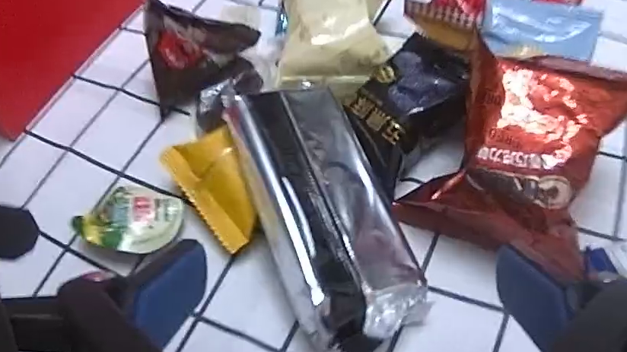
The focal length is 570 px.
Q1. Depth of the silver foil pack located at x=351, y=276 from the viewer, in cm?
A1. 19.7 cm.

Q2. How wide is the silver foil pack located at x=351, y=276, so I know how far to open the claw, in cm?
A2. 4.8 cm.

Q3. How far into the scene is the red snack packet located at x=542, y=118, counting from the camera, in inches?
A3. 8.3 in.

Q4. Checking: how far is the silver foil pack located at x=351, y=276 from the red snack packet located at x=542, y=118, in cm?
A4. 9.4 cm.

